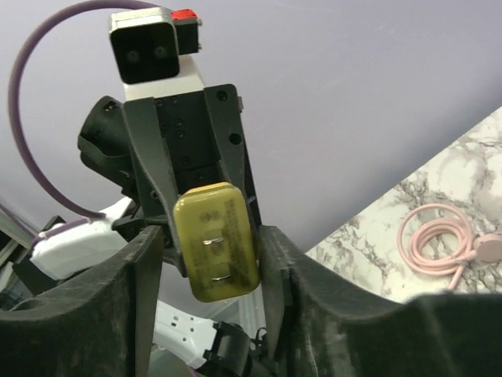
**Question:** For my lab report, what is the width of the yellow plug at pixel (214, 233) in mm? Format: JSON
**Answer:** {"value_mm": 27}

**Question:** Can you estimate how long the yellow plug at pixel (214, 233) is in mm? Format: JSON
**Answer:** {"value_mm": 43}

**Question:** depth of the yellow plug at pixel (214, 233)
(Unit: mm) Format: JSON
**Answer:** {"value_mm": 135}

